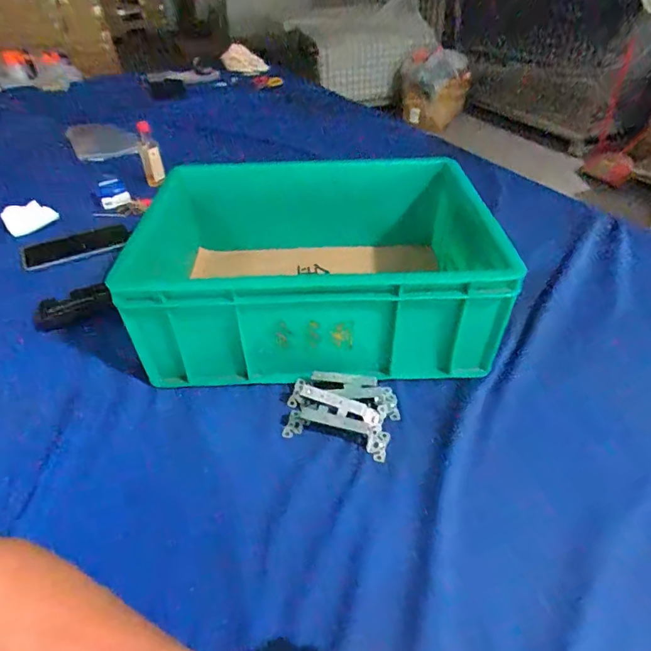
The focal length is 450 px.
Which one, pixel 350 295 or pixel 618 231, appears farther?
pixel 618 231

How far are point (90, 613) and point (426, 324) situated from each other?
0.360 m

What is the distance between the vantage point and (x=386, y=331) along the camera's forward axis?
46.3 cm

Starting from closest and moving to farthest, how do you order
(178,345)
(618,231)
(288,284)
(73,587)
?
(73,587)
(288,284)
(178,345)
(618,231)

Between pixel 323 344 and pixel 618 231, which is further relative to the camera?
pixel 618 231

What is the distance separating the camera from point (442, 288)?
42.7 cm

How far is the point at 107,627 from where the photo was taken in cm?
28.2

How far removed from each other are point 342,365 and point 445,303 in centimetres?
13.0

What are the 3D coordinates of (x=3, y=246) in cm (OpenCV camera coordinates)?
(-50.5, -12.5, 70.2)

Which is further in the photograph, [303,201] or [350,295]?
[303,201]

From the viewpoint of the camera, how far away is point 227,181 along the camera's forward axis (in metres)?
0.601

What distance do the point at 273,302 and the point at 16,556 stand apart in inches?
10.69

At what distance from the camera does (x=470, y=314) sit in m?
0.453

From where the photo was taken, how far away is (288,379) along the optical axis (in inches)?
19.80

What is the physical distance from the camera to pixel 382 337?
1.536 feet

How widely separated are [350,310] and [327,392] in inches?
3.57

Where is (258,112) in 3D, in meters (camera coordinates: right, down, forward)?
(-0.142, -0.454, 0.952)

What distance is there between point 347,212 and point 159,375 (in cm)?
37.4

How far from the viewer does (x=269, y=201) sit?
0.647 metres

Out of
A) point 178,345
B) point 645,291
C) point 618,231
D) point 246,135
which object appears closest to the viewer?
point 178,345

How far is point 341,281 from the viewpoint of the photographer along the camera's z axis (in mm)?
417

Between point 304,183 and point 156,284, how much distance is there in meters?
0.300

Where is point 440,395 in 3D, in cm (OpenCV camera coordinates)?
(12.8, 7.8, 50.0)
